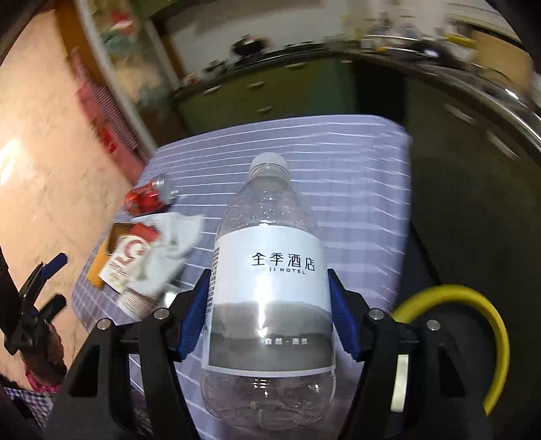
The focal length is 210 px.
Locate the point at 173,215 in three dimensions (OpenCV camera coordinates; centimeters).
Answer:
(-15.4, -0.9, 31.3)

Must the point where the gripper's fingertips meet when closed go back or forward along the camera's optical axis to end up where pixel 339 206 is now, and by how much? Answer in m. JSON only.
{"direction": "forward", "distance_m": 0.129}

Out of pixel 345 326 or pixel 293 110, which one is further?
pixel 293 110

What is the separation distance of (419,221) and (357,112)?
0.834 meters

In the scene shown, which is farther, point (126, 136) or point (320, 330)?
point (126, 136)

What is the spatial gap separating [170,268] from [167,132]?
1333mm

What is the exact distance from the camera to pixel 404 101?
61.1cm

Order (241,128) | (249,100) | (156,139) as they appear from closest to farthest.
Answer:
(241,128), (156,139), (249,100)

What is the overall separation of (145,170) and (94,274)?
15.32 inches

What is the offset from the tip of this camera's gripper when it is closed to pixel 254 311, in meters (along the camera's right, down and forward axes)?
(-0.007, 0.000, -0.050)

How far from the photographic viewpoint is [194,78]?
1.276 m

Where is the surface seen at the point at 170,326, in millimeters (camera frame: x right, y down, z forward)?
(-39, 42, 69)

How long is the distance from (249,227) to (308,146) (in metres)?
0.311

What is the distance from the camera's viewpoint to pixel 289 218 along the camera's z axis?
10.8 centimetres

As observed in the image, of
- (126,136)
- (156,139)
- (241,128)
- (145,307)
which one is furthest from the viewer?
(156,139)

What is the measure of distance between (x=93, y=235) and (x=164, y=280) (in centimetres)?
105.8

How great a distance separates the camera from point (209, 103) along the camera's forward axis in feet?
4.496

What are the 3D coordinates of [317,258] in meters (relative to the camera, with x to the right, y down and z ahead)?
(0.025, 0.019, 0.102)

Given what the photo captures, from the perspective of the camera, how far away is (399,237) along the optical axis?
24.5 cm

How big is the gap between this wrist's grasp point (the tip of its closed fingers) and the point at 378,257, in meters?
0.137

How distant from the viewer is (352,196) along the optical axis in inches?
10.31

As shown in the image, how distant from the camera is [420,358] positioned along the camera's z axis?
5.1 cm

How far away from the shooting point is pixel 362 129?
34.3cm

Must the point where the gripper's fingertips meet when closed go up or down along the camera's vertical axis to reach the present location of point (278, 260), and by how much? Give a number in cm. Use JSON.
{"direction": "up", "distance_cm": 1.9}

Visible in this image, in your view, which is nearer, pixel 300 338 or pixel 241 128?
pixel 300 338

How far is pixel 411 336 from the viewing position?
0.061 m

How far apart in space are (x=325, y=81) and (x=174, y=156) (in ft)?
4.312
